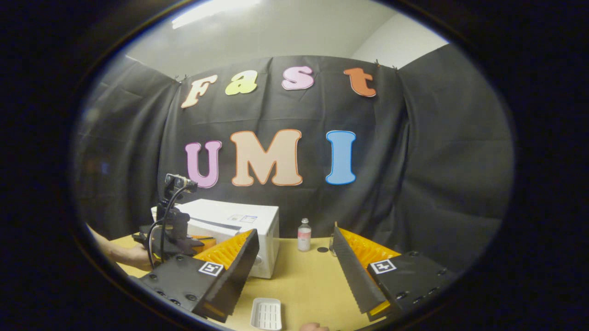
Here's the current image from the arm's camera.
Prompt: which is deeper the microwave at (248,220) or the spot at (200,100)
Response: Probably the spot at (200,100).

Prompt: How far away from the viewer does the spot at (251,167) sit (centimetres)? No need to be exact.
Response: 74 centimetres, roughly.

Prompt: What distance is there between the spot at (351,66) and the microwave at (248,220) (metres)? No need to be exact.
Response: They're about 1.15 metres apart.

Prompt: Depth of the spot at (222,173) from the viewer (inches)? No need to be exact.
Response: The camera is 29 inches from the spot at (222,173).

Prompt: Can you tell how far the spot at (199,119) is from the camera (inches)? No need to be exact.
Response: 29 inches, roughly.

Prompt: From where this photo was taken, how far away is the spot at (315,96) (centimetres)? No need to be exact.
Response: The camera is 72 centimetres from the spot at (315,96).

